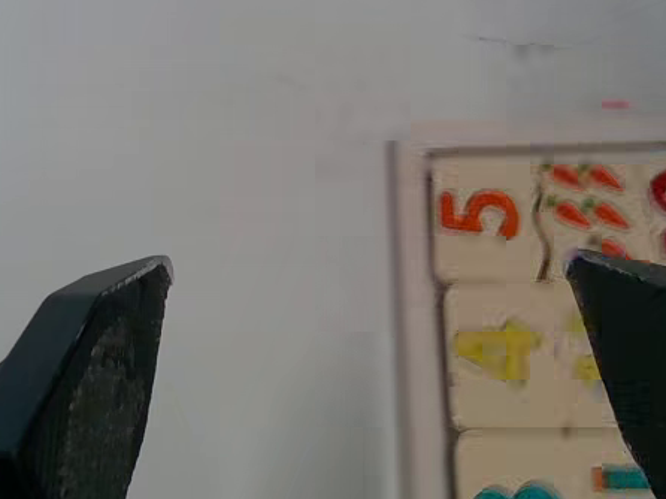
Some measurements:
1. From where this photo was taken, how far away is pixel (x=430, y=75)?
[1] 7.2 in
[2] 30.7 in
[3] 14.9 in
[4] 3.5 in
1
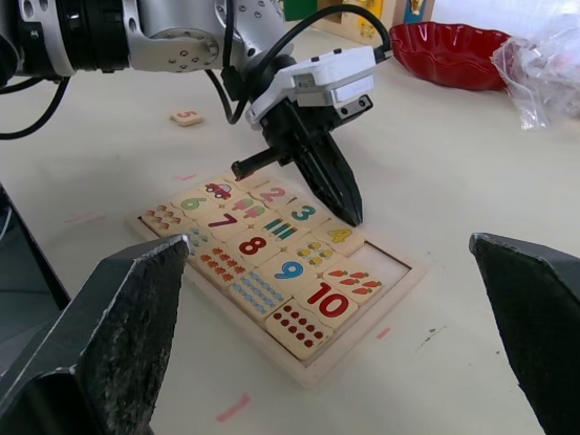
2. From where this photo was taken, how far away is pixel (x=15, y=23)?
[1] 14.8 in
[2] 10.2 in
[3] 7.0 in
2
